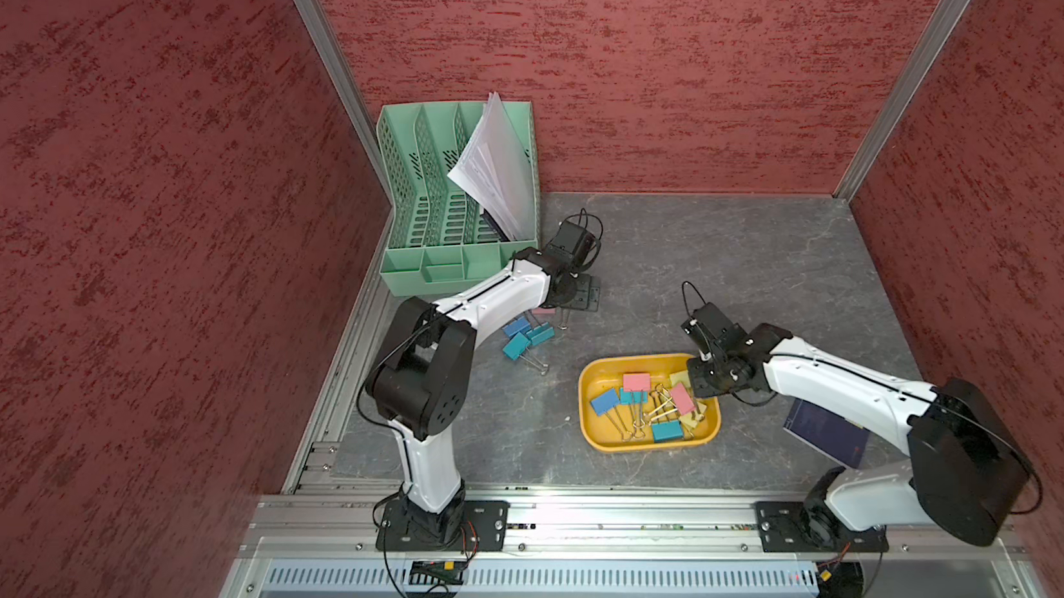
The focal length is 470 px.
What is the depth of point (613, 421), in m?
0.862
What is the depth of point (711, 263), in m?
1.101
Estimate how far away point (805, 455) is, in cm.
83.0
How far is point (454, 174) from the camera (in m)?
0.898
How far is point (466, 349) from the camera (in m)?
0.494
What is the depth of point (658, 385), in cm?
87.6
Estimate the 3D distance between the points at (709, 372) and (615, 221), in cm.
52.5
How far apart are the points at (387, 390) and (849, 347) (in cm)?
88.7
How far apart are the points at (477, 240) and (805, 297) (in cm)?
77.3
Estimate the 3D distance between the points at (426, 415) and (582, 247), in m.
0.371
